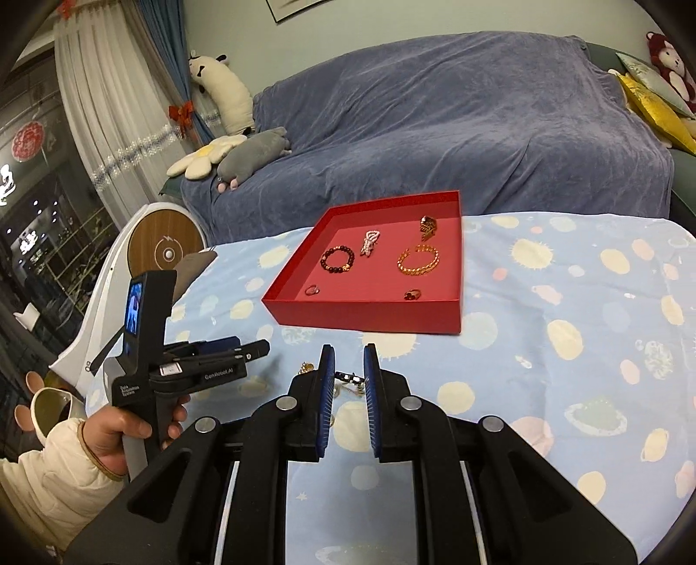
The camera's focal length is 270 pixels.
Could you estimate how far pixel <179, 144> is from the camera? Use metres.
1.347
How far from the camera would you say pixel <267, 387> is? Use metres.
0.280
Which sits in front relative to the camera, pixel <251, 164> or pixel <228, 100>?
pixel <251, 164>
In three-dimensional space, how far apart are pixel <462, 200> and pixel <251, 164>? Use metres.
0.984
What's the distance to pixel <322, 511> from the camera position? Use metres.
0.160
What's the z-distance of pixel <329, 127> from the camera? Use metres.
1.185
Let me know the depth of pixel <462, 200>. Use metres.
0.754
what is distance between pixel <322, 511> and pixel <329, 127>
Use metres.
1.413
